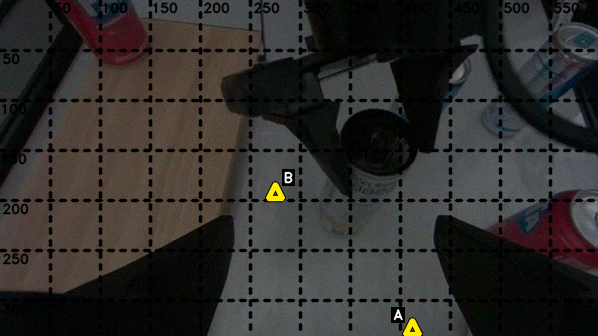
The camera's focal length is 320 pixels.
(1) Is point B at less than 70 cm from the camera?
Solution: yes
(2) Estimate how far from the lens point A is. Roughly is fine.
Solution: 31 cm
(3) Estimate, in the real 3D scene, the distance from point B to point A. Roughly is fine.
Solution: 20 cm
